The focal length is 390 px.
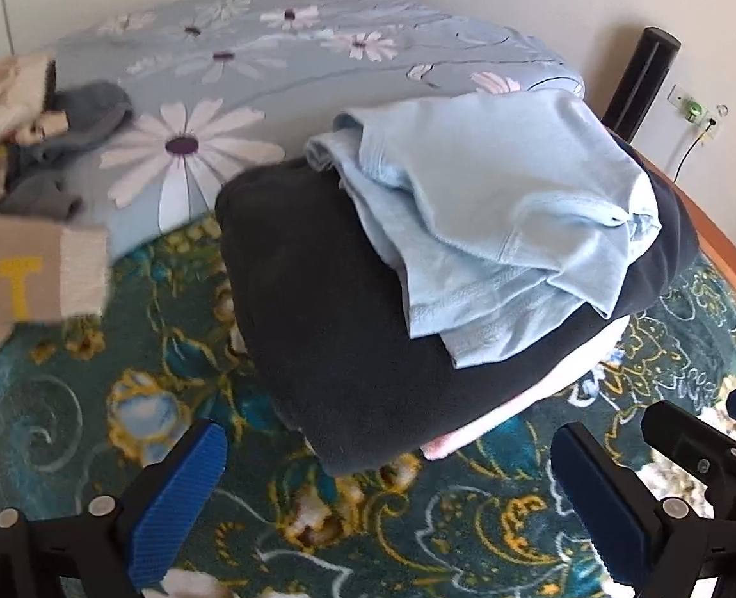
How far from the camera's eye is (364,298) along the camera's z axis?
0.186 meters

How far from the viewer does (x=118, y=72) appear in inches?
20.94

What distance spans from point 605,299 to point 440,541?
18.9cm

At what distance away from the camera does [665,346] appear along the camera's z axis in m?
0.337

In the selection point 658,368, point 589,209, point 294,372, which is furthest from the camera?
point 658,368

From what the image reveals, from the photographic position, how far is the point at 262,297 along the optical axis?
0.601 ft

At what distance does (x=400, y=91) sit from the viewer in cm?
46.4

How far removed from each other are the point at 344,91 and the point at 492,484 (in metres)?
0.461

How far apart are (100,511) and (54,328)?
0.327 metres

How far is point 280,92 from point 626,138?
144.0cm

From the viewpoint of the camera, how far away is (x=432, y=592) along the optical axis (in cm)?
20.6

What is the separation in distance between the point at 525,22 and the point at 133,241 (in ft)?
6.536

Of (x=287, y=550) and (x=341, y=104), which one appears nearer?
(x=287, y=550)

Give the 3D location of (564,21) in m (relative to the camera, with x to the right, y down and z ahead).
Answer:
(0.886, -1.287, 1.308)

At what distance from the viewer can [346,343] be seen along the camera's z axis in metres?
0.177

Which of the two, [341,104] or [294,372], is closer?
[294,372]

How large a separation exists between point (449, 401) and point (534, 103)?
0.846ft

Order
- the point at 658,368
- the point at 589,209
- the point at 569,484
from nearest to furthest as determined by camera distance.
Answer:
the point at 569,484 < the point at 589,209 < the point at 658,368

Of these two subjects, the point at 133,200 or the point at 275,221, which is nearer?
the point at 275,221

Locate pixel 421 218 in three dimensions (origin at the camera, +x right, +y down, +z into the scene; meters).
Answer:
(0.026, -0.040, 0.189)

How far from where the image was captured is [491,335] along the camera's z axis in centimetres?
18.7

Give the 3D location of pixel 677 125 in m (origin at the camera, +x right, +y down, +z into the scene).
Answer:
(1.236, -0.710, 1.105)

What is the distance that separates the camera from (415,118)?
23.7cm
